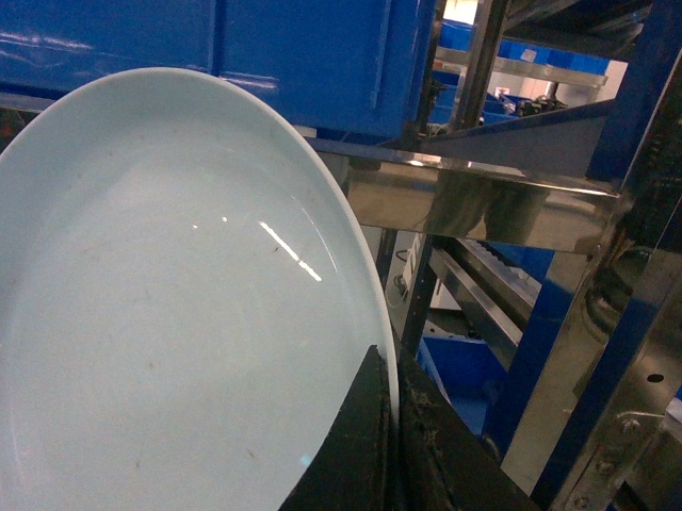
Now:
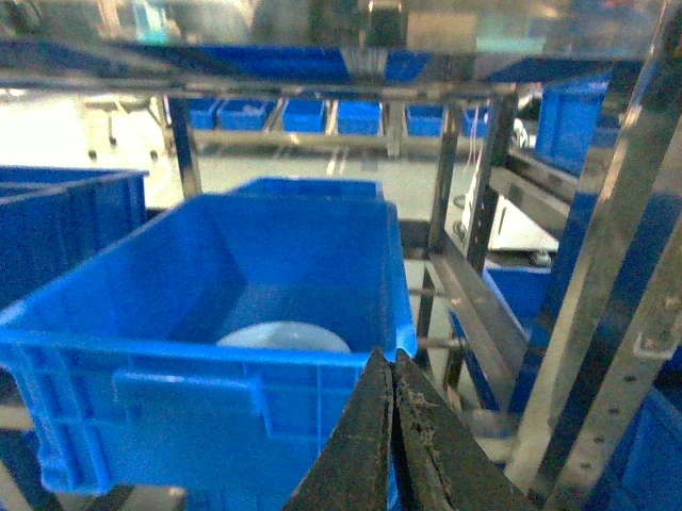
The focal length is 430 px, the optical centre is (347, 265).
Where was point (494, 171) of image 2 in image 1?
[435, 253]
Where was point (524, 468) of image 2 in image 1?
out of view
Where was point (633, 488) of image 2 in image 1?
out of view
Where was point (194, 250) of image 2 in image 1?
hidden
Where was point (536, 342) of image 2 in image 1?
hidden
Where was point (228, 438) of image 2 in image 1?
out of view
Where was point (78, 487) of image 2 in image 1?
out of view
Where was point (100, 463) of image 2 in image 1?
out of view
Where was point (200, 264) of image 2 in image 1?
hidden
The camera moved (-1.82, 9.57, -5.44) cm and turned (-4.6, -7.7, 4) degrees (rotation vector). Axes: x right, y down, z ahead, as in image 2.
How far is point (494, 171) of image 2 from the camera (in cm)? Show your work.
Match in image 1: (435, 253)
Lens distortion: small
With the camera's turn undone = (435, 253) rotated by (4.6, 7.7, -4) degrees = (496, 209)
Shift in y = 209 - 171 = 38 px
Pixels from centre = 209 - 265 = -56 px
Depth = (focal length * move down - pixels from centre * move ahead) / shift = (430 * 9.57 - (-56) * (-5.44)) / 38 = (4115.1 - 304.64) / 38 = 3810.46 / 38 = 100.3 cm
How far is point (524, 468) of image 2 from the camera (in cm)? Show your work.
Match in image 1: out of view, so can't triangulate
Depth by eye ~ 50.7 cm
